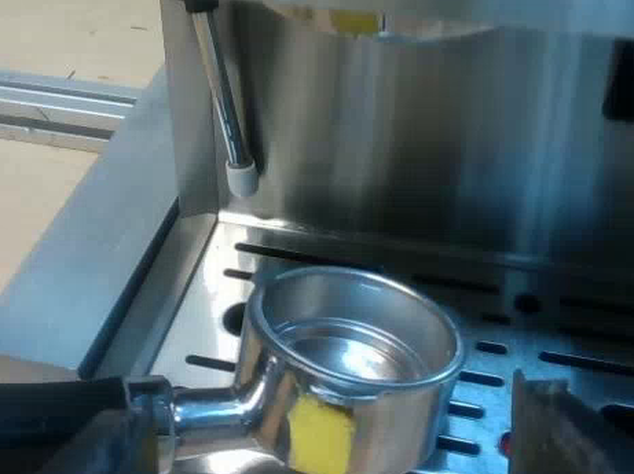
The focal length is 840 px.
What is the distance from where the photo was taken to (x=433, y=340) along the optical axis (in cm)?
26.1

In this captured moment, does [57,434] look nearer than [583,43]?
Yes

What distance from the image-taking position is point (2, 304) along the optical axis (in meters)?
0.361

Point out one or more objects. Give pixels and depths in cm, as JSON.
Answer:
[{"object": "espresso machine", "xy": [444, 150], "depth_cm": 33.5}]

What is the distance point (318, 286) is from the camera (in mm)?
274

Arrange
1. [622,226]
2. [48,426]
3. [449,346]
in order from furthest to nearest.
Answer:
[622,226]
[449,346]
[48,426]

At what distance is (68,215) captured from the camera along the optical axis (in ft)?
1.321

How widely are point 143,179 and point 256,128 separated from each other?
9.7 cm

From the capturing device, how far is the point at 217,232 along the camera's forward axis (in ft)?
1.246

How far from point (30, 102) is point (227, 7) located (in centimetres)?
25.3

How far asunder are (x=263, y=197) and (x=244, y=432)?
0.147 m

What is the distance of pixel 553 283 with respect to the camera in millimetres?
349

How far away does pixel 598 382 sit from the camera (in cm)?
31.0

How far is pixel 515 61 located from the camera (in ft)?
1.002

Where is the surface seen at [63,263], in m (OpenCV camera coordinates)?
(-0.114, 0.012, 0.379)

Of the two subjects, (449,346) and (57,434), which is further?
(449,346)

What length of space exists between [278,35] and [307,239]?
95 mm

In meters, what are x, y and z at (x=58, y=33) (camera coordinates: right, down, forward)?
(-0.192, -0.151, 0.640)
